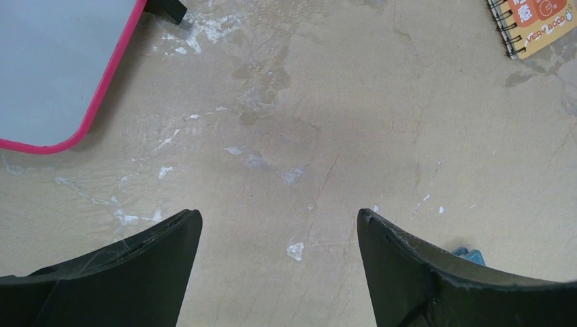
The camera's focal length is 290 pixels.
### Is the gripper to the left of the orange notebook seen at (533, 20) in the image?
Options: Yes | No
Yes

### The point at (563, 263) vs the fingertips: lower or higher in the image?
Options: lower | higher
lower

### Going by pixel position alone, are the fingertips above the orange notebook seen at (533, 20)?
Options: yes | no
no

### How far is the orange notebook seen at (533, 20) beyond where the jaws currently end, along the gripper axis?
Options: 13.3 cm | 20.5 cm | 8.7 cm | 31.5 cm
20.5 cm

